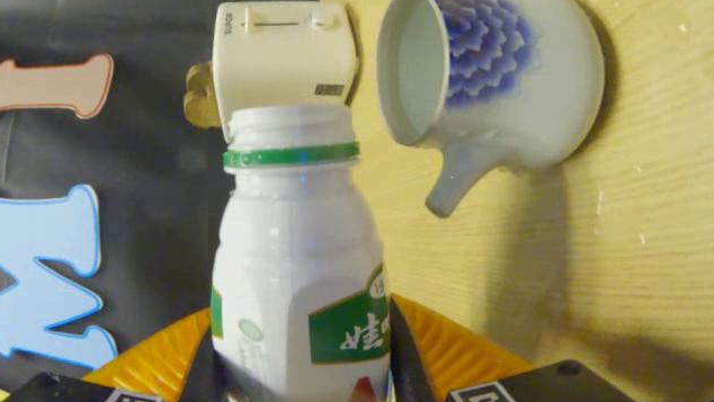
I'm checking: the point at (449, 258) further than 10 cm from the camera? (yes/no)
yes
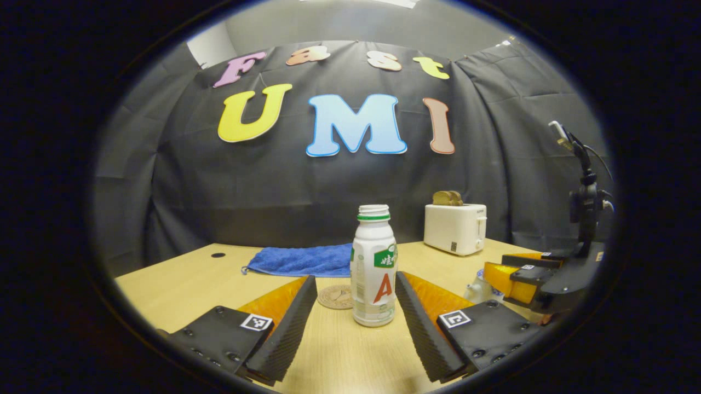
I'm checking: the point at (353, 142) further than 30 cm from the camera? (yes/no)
yes
